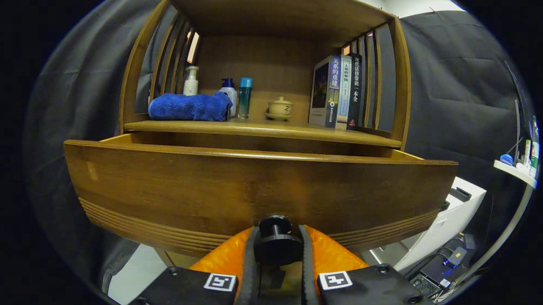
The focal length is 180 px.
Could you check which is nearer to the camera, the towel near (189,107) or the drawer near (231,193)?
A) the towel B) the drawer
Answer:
B
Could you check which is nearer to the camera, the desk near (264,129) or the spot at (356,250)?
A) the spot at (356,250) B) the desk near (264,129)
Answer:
A
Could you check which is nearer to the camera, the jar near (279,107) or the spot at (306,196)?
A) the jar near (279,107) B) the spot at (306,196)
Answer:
B
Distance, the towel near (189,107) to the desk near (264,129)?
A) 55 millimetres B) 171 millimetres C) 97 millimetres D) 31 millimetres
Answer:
B
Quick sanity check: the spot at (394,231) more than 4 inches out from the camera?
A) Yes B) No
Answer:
A
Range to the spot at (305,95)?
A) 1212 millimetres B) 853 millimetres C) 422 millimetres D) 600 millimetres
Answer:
D
